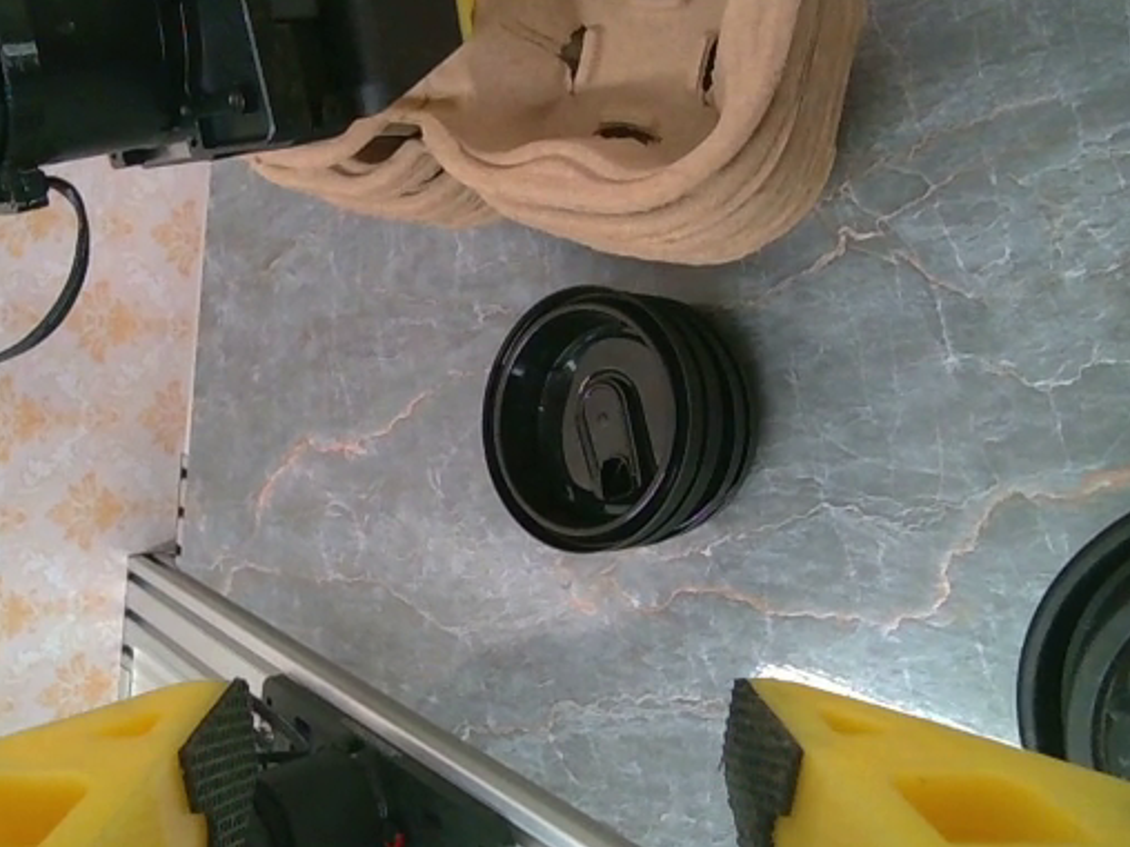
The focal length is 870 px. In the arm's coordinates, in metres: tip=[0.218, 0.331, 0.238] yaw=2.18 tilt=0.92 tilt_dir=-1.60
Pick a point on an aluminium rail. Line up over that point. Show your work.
Aluminium rail: pixel (499, 788)
Going straight down, the gripper lands at: (1052, 535)
Error right in the picture ~ -0.218 m
Error up in the picture ~ -0.134 m
Picture right, in the arm's axes = (cos(yaw), sin(yaw)) = (cos(2.18), sin(2.18)) = (-0.572, 0.820)
Picture up, in the arm's axes = (-sin(yaw), cos(yaw)) = (-0.820, -0.572)
Move = error right * picture right + error up * picture up = -0.218 * (-0.572, 0.820) + (-0.134) * (-0.820, -0.572) = (0.235, -0.102) m
New position = tip + move = (0.218, 0.331) + (0.235, -0.102) = (0.453, 0.229) m
Distance to move = sqrt(0.235**2 + (-0.102)**2) = 0.256 m
Lined up before moving (within 0.02 m)? 0.256 >= 0.02, so no
